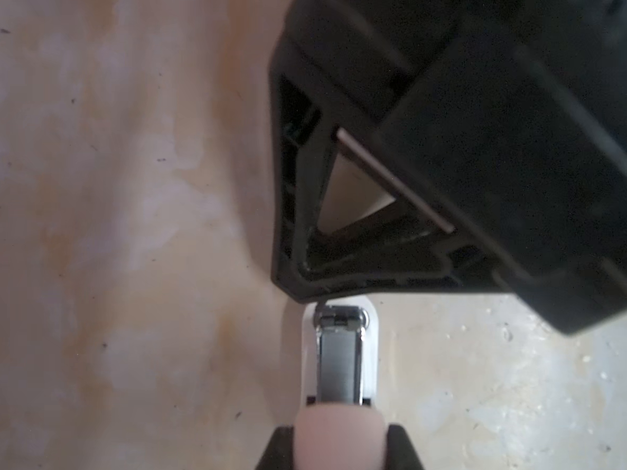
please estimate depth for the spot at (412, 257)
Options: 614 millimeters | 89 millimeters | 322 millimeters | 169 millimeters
89 millimeters
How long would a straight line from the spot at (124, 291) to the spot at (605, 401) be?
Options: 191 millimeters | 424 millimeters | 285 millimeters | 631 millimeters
191 millimeters
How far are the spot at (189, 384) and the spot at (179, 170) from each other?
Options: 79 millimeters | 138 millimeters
79 millimeters
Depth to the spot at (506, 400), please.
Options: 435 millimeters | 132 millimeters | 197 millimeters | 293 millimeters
132 millimeters
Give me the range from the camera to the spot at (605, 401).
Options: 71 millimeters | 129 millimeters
129 millimeters
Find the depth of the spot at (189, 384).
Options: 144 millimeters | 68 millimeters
144 millimeters
